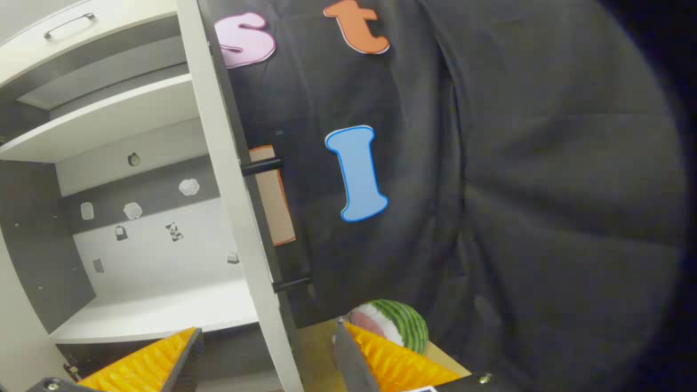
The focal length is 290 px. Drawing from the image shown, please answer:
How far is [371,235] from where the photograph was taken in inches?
34.10

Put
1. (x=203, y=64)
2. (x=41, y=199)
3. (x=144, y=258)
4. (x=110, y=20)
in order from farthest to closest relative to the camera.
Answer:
(x=144, y=258)
(x=41, y=199)
(x=110, y=20)
(x=203, y=64)

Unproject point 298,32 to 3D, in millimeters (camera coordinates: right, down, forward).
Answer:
(-108, -557, 719)

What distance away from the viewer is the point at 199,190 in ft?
1.974

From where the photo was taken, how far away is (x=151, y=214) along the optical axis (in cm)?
56.3

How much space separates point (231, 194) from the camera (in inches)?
6.14

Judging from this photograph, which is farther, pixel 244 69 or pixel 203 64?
pixel 244 69

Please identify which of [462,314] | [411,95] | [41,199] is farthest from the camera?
[462,314]

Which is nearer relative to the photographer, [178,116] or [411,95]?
[178,116]

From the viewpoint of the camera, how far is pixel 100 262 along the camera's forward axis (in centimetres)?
51.1

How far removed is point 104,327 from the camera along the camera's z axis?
36.3 centimetres

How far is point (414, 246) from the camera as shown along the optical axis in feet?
2.952

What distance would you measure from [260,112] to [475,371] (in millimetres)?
1374

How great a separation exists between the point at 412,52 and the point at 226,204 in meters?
0.899

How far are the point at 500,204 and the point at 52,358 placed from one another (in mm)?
1210

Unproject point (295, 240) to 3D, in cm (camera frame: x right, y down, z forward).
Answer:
(-14.6, 14.2, 78.4)

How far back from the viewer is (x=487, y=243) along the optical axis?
0.860m

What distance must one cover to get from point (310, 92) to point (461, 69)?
51.7cm

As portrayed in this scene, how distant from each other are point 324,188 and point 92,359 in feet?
2.685

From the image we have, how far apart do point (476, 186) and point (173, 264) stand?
924 mm

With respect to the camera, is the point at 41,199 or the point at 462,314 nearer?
the point at 41,199

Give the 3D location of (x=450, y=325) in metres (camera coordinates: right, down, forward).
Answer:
(0.471, 0.589, 1.045)

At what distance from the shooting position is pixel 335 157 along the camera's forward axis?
0.791 meters
